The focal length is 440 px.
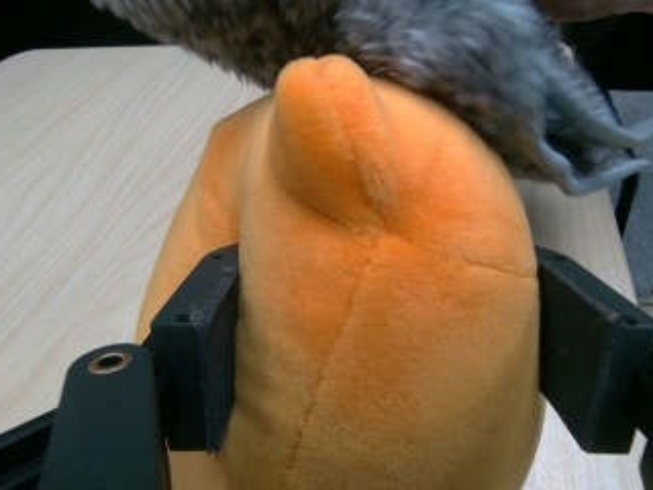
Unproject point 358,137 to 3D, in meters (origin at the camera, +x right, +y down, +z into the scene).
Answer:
(0.005, -0.017, 0.069)

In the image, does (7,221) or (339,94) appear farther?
(7,221)

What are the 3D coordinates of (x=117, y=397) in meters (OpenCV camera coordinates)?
(-0.026, 0.019, 0.057)

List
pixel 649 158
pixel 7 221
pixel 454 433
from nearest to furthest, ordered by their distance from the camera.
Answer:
pixel 454 433 < pixel 7 221 < pixel 649 158

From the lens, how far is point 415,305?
0.229 ft

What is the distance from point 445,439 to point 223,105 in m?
0.348

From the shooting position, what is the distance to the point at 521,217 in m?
0.079

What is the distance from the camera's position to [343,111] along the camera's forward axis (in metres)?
0.069

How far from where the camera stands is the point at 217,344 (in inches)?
2.75

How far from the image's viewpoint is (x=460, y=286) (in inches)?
2.77

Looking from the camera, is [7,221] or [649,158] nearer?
[7,221]

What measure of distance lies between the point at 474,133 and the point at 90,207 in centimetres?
27.4

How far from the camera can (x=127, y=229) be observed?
0.271 metres

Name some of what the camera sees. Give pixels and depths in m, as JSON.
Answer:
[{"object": "orange plush toy", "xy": [380, 307], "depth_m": 0.070}]

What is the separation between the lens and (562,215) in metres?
0.230

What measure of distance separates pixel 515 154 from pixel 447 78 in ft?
0.080

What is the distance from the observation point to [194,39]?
0.098 m

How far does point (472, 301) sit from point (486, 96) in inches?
1.76
